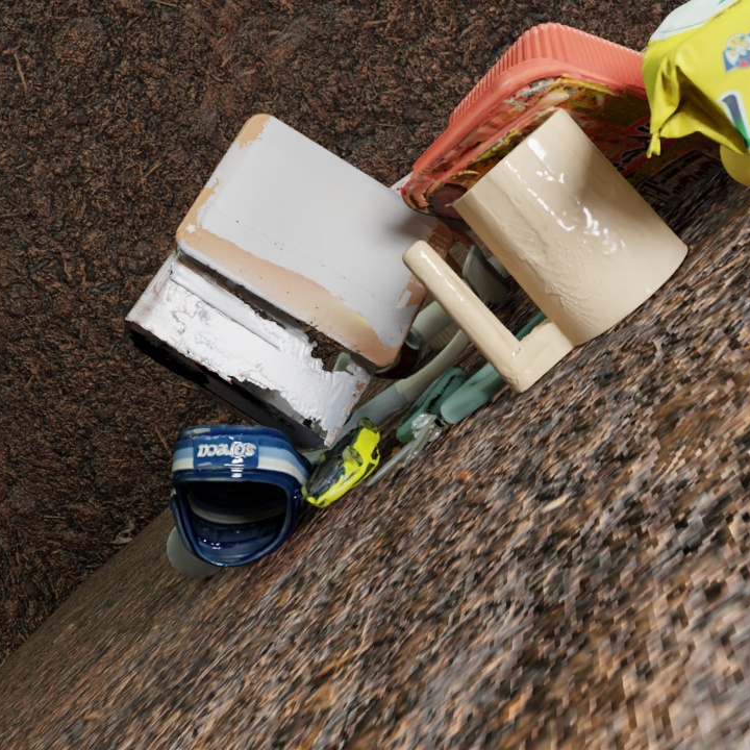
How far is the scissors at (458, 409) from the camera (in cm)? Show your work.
Edges: (364, 485), (543, 314)
Real size parallel to the image plane ≈ 16.3 cm
Apparent size = sqrt((543 - 364)^2 + (485 - 314)^2) = 248 px
Focal length ≈ 960 px
Distance from the camera = focal length * real size / apparent size = 960 * 16.3 / 248 = 63.1 cm
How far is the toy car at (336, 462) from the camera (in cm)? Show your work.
Edges: (306, 501), (379, 431)
Real size parallel to the image plane ≈ 7.3 cm
Apparent size = sqrt((379 - 306)^2 + (501 - 431)^2) = 101 px
Distance from the camera = focal length * real size / apparent size = 960 * 7.3 / 101 = 69.4 cm
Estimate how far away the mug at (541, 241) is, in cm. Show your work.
Edges: (463, 331), (629, 183)
Real size parallel to the image plane ≈ 12.3 cm
Apparent size = sqrt((629 - 463)^2 + (331 - 183)^2) = 222 px
Distance from the camera = focal length * real size / apparent size = 960 * 12.3 / 222 = 53.2 cm
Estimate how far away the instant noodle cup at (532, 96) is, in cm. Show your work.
Edges: (393, 185), (717, 158)
Real size parallel to the image plane ≈ 21.4 cm
Apparent size = sqrt((717 - 393)^2 + (185 - 158)^2) = 325 px
Distance from the camera = focal length * real size / apparent size = 960 * 21.4 / 325 = 63.2 cm
